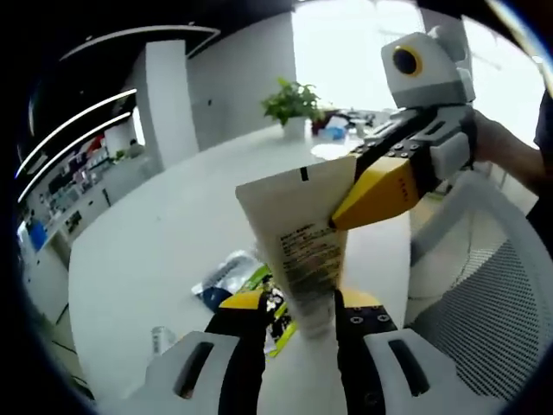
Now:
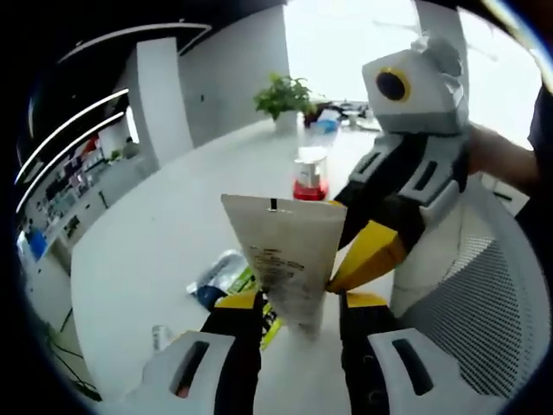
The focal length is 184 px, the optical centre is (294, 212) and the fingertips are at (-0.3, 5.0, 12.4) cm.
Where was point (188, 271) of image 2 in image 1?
[193, 272]
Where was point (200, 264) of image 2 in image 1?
[206, 265]
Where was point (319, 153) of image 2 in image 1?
[331, 150]
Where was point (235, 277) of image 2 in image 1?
[245, 279]
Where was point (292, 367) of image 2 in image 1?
[305, 374]
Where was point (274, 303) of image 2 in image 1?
[289, 303]
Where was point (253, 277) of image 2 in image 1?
[266, 277]
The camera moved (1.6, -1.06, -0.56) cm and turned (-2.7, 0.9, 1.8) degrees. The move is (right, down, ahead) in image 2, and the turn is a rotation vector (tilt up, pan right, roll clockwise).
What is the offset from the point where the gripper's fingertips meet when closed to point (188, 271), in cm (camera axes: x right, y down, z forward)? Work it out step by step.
Same point in image 1: (193, 272)
Lens distortion: too large to triangulate
Estimated depth ≈ 27.3 cm
Right of the camera ≈ -18.6 cm
Down from the camera ≈ 10.4 cm
Offset = (right, down, depth) - fingertips = (-18.6, 10.4, 27.3) - (-0.3, 5.0, 12.4) = (-18.3, 5.4, 14.9) cm
Between the fingers? no
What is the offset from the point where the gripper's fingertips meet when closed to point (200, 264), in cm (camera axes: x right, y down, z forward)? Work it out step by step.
Same point in image 1: (206, 265)
Lens distortion: too large to triangulate
Estimated depth ≈ 28.5 cm
Right of the camera ≈ -16.5 cm
Down from the camera ≈ 9.2 cm
Offset = (right, down, depth) - fingertips = (-16.5, 9.2, 28.5) - (-0.3, 5.0, 12.4) = (-16.2, 4.2, 16.1) cm
Between the fingers? no
